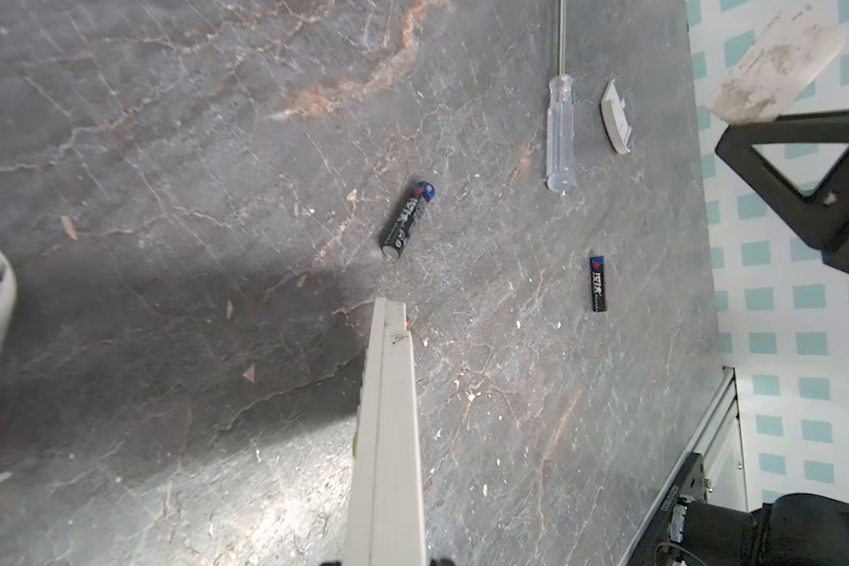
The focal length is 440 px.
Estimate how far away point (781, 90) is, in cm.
24.5
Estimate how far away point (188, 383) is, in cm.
15.6
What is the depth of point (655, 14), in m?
0.458
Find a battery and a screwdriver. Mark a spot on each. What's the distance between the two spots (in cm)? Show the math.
Battery: at (401, 229), depth ≈ 21.1 cm
Screwdriver: at (562, 84), depth ≈ 32.5 cm
Gap in the image plane ≈ 17.8 cm
Depth gap = 32.5 - 21.1 = 11.4 cm
Straight-line distance = √(gap in the image plane² + depth gap²) = √(17.8² + 11.4²) = 21.1 cm
